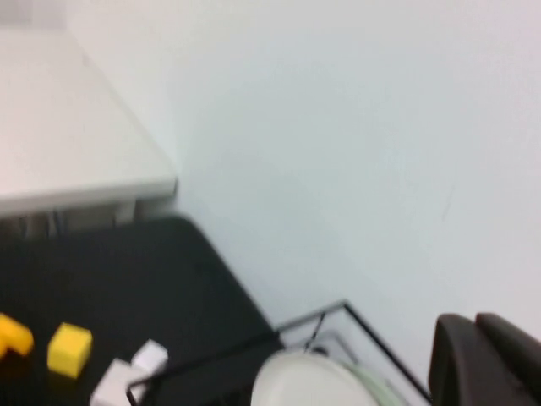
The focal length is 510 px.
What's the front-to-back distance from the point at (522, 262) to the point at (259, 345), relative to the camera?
Approx. 188 millimeters.
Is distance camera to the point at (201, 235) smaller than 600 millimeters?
No.
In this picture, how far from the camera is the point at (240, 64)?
Approx. 714 millimeters.
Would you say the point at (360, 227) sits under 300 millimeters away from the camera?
No.
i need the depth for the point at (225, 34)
Approx. 725 millimeters.
